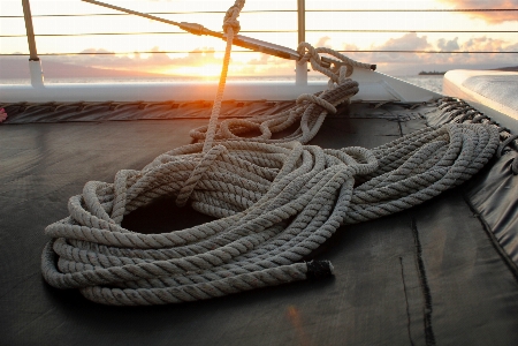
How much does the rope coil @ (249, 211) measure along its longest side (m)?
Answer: It's about 0.85 metres long.
